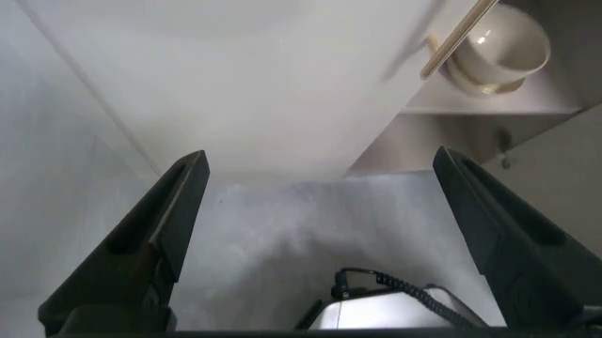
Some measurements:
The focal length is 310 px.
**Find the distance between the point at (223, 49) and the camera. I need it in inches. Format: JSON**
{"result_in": 10.8}

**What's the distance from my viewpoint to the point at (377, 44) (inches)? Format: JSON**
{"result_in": 11.8}

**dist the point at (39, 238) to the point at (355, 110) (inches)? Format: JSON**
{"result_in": 15.1}

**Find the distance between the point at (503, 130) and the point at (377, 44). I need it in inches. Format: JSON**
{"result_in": 22.2}

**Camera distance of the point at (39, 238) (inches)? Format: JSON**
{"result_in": 11.0}

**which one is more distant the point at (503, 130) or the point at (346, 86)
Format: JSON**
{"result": "point at (503, 130)"}

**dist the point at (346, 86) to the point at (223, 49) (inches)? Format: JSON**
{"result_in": 6.2}

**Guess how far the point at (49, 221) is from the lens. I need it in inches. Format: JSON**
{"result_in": 11.5}

